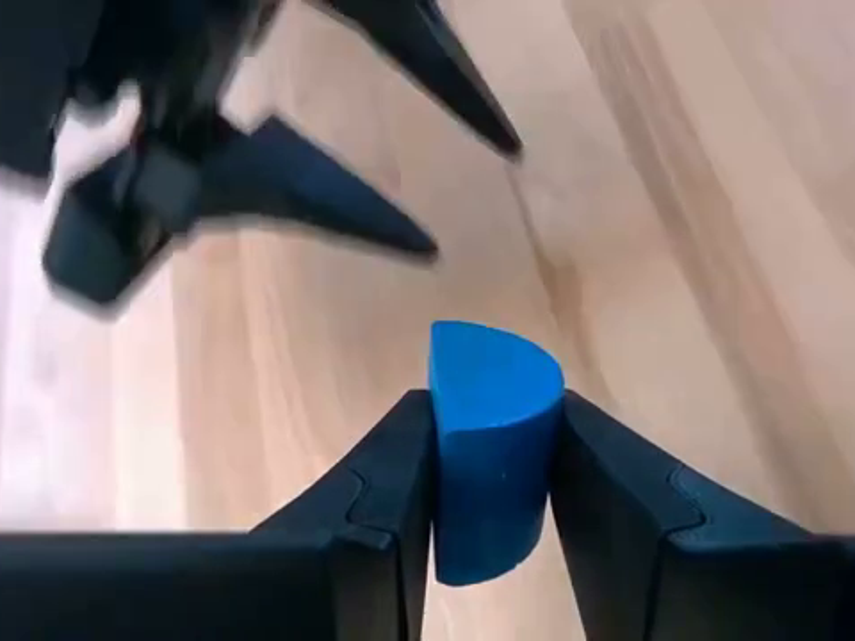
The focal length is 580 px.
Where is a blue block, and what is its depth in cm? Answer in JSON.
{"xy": [487, 437], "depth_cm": 8.5}
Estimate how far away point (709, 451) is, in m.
0.182
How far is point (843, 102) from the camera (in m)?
0.193
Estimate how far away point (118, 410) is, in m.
0.302
